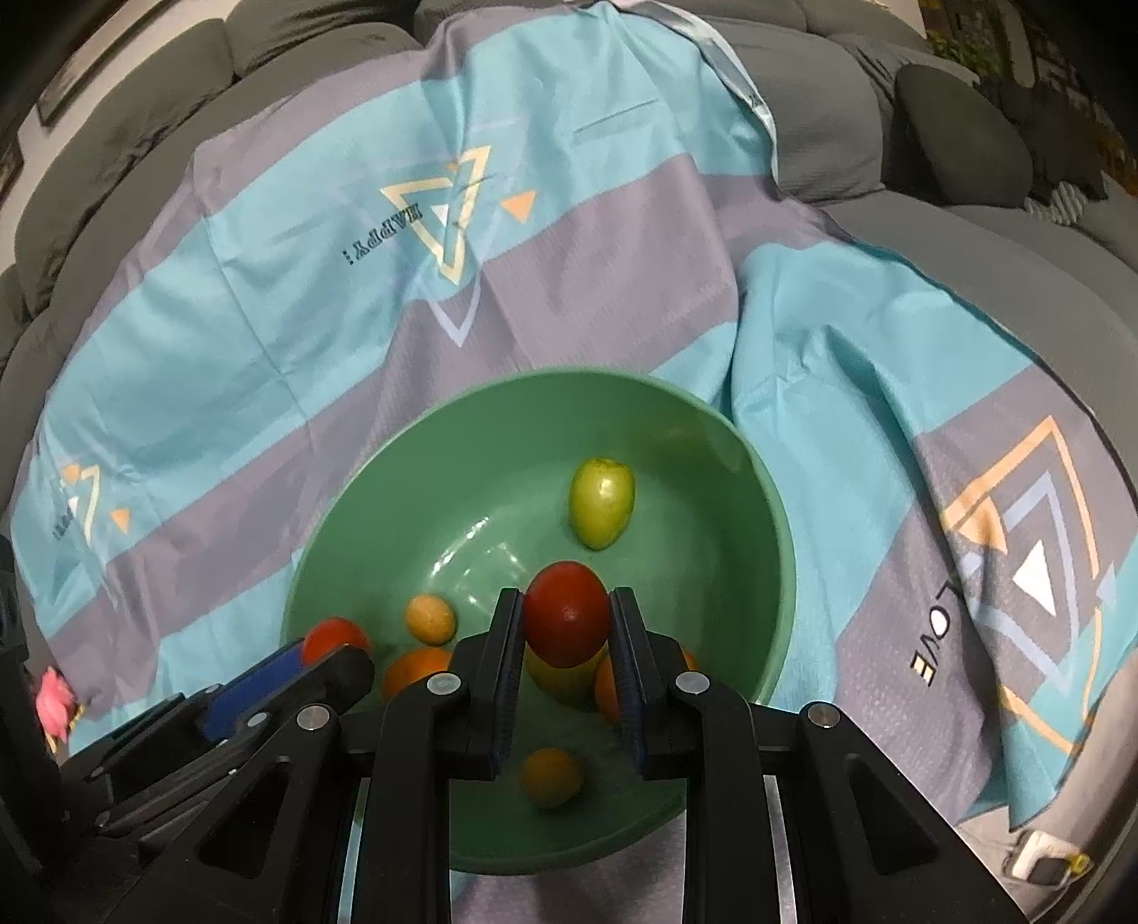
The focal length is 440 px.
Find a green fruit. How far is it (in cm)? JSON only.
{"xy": [602, 492], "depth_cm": 21.2}
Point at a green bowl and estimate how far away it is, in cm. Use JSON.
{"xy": [456, 511], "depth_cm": 24.2}
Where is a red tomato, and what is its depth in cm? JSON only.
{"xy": [567, 601], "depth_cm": 11.3}
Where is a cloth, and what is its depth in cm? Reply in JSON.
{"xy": [412, 232], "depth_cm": 34.5}
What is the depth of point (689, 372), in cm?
27.1
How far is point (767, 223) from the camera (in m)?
0.40
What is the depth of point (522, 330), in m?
0.33
